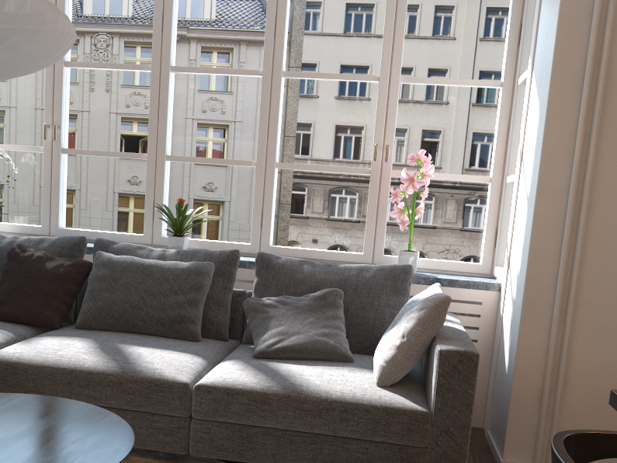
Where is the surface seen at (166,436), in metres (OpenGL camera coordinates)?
(-0.58, -0.84, -2.72)

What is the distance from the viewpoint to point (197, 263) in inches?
139

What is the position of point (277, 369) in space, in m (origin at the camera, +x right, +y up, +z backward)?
(-0.13, -0.59, -2.92)

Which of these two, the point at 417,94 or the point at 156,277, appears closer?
the point at 156,277

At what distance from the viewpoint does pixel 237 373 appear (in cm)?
284

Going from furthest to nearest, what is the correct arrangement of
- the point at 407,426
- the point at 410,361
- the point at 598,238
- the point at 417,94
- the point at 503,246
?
the point at 417,94 > the point at 503,246 > the point at 598,238 > the point at 410,361 > the point at 407,426

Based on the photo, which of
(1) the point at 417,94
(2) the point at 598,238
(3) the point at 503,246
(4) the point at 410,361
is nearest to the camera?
(4) the point at 410,361

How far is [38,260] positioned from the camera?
11.8 feet

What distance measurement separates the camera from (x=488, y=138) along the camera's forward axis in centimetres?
5539

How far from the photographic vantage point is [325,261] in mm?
4167

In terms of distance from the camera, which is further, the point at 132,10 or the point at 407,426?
the point at 132,10

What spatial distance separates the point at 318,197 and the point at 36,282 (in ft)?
184

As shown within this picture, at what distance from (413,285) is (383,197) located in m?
0.60

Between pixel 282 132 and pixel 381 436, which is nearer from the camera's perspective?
pixel 381 436

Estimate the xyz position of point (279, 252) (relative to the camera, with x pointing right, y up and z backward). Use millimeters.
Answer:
(-180, -131, -4185)

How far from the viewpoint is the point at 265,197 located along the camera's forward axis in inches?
165

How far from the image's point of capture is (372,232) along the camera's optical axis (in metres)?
4.11

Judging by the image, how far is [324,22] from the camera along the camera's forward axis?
5905 centimetres

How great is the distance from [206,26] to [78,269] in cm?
5960

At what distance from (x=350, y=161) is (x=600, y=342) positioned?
2213 inches

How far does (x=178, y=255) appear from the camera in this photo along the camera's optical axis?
3.67 m

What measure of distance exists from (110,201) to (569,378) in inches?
2426

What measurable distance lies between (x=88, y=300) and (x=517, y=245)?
215cm
